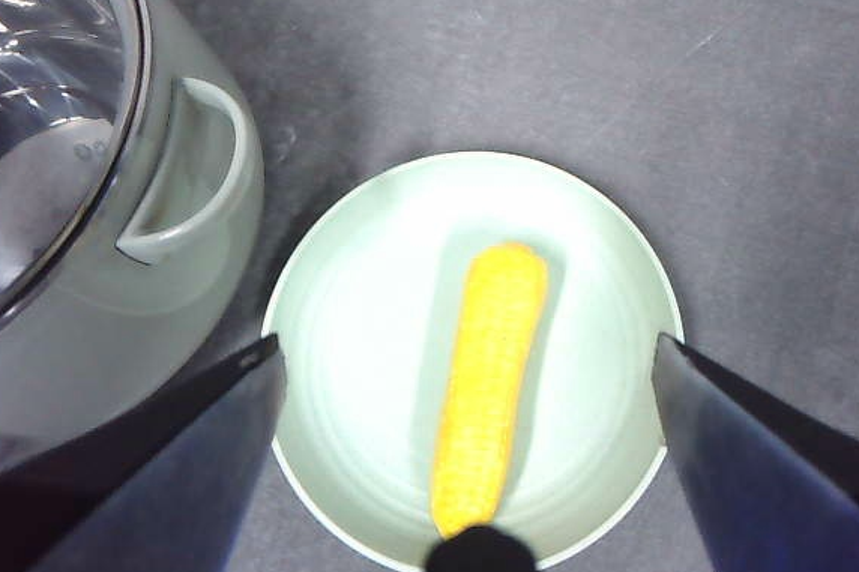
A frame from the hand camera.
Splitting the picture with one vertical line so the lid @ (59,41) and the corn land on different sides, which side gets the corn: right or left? right
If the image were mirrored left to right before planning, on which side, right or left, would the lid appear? right
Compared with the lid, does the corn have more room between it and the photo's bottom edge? no
